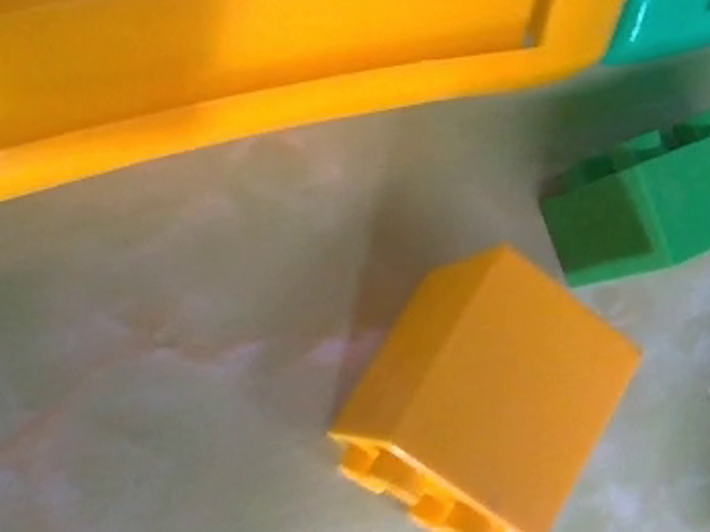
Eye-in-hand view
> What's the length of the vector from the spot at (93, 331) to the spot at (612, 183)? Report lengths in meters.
They're about 0.097 meters apart.
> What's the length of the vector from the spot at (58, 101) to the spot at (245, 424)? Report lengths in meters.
They're about 0.067 meters apart.
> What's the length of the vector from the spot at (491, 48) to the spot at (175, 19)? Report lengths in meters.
They're about 0.052 meters apart.
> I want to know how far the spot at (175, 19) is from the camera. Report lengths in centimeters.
That's 10.8 centimeters.
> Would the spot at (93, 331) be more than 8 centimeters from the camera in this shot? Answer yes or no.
yes
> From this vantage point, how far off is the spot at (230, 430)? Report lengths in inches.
5.7 inches or so.
